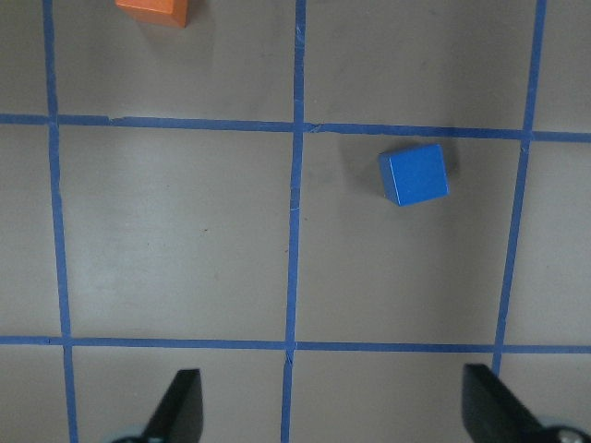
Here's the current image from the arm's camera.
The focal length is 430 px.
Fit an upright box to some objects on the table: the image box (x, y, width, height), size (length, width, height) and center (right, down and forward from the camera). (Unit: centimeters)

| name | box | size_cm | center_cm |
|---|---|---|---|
| blue cube | [379, 144, 70, 62] | [5.4, 5.0, 5.0] | [11.2, -4.8, 42.2] |

